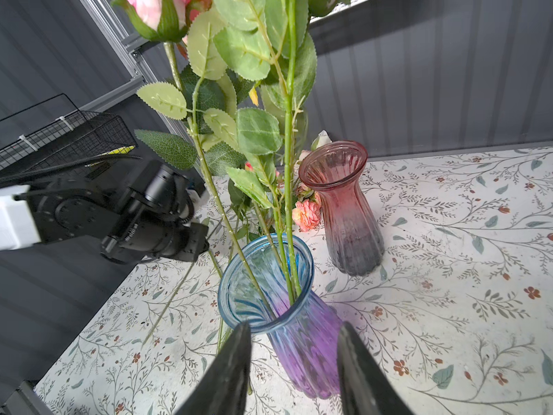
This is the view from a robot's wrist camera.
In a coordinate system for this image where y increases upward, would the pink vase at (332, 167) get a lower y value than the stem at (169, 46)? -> yes
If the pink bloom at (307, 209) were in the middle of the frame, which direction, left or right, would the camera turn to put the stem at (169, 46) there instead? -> left
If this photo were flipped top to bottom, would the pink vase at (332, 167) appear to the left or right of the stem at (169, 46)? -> right
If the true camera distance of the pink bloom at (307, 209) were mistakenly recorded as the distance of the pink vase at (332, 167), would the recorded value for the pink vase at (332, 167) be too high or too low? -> too high
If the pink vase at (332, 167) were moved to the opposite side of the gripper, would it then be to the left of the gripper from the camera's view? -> yes
